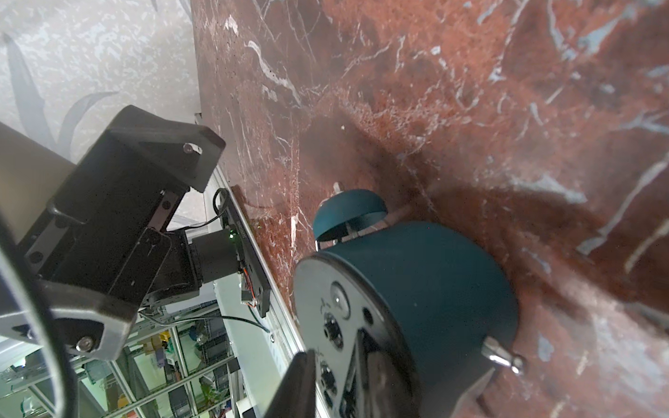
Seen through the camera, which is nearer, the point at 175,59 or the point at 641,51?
the point at 641,51

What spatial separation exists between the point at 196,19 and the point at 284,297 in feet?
1.279

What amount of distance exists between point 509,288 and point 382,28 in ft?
0.371

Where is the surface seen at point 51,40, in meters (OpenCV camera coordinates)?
(-0.431, -0.240, 0.475)

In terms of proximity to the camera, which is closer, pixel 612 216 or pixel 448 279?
pixel 612 216

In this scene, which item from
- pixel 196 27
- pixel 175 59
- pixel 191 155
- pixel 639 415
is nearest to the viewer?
pixel 639 415

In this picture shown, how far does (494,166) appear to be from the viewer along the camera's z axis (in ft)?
0.362

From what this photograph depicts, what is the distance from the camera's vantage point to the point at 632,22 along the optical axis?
0.071 metres

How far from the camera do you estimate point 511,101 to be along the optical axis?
3.91 inches

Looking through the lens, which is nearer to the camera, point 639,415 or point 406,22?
point 639,415

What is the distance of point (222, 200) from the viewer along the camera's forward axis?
516mm

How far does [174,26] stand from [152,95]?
125 millimetres

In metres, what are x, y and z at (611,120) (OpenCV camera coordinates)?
(0.071, -0.021, 0.079)

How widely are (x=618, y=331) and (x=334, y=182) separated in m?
0.152

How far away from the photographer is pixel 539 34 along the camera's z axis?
8.8 centimetres

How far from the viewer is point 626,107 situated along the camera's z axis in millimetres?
76

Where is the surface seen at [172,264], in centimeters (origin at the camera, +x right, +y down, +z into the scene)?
(-20.2, 6.3, 40.9)

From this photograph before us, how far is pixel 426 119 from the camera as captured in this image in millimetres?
131

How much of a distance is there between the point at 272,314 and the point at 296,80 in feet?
1.001

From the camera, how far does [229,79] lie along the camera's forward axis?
0.373 metres

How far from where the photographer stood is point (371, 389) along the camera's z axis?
0.082 metres

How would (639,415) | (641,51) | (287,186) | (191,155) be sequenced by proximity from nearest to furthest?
1. (641,51)
2. (639,415)
3. (191,155)
4. (287,186)

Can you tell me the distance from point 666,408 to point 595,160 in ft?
0.206
